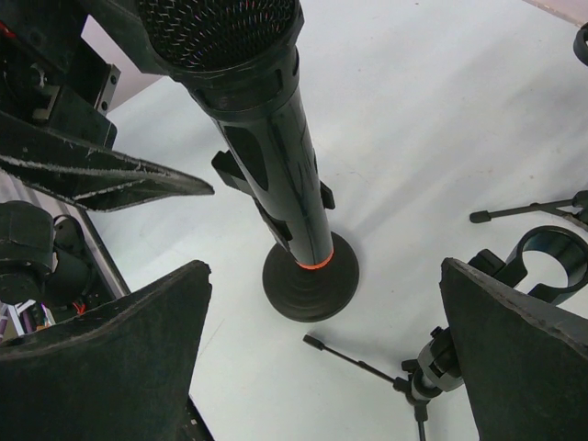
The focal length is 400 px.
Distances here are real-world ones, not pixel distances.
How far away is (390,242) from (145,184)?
0.295 metres

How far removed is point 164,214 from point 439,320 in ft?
1.215

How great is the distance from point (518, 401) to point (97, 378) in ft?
0.298

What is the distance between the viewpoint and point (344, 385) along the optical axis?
0.394m

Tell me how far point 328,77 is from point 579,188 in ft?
1.204

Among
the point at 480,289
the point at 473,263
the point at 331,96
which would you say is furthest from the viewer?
the point at 331,96

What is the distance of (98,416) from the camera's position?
0.260 feet

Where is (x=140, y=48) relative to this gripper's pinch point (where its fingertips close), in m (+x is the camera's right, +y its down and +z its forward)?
(-0.110, -0.128, 0.112)

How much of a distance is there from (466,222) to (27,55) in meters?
0.415

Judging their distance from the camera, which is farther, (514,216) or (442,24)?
(442,24)

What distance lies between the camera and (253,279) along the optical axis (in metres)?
0.470

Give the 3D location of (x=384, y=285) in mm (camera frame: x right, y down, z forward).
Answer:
(101, 72, 431)

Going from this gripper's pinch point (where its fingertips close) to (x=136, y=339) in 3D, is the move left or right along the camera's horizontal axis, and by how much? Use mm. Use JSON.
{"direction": "left", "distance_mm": 48}

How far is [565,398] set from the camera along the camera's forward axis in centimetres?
6.9

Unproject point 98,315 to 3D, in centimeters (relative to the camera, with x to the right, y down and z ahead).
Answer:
(-4.5, 2.2, 9.5)

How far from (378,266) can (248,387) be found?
19.0 cm

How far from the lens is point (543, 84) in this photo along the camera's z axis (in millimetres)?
502

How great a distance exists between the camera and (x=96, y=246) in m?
0.537

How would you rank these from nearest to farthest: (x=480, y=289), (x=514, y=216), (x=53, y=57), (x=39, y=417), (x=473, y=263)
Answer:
(x=39, y=417) < (x=480, y=289) < (x=473, y=263) < (x=53, y=57) < (x=514, y=216)

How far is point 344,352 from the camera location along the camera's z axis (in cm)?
40.9

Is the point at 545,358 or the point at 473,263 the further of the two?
the point at 473,263

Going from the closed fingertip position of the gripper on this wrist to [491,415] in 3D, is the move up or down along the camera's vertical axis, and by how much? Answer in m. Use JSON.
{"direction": "down", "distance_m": 0.035}

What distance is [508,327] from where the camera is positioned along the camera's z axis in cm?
9.1

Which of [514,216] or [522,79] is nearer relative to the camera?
[514,216]

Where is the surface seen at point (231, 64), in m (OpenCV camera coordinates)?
(-0.019, -0.049, 0.126)

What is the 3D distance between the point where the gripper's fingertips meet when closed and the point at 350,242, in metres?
0.319

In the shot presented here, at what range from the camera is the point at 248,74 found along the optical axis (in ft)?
0.425
